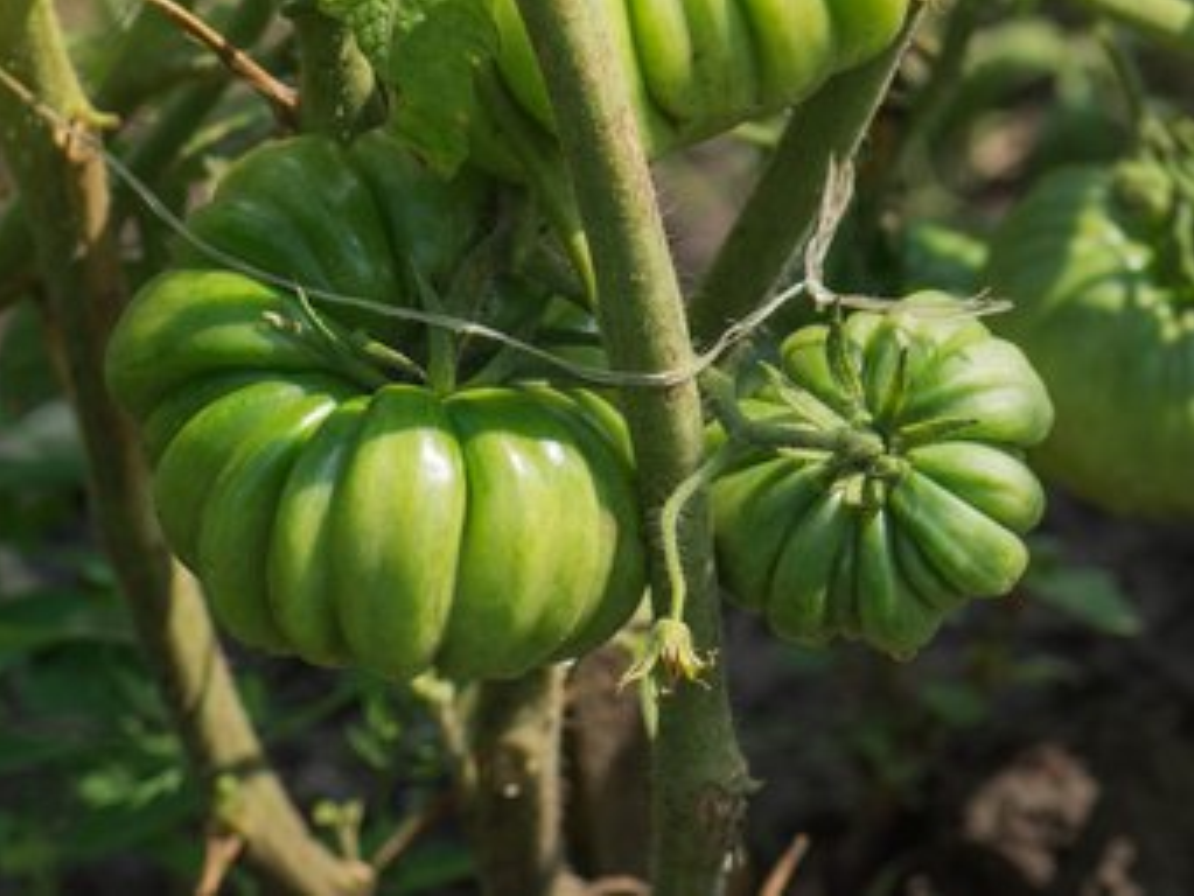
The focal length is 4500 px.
Compute the depth of the surface at (435, 631) in camera coordinates.
67.8 cm.

I'd like the distance from the camera to the tomato calyx located at (1178, 204).
86.9 cm.

distance camera the ribbed green tomato located at (358, 446)
67.7 cm.

If you stretched a string from the tomato calyx located at (1178, 204) straight to the surface at (285, 295), how long would it be?
23.4 cm.

For this image, determine the depth of the surface at (285, 295).
70.3 cm.

How far is the ribbed green tomato located at (358, 446) to the surface at (435, 631)?
3.0 cm.

Along the viewing direction, how far away is the surface at (957, 432)?
69.5 cm.

Tell me if the surface at (484, 341) is beyond 40 cm from the camera.
Yes.

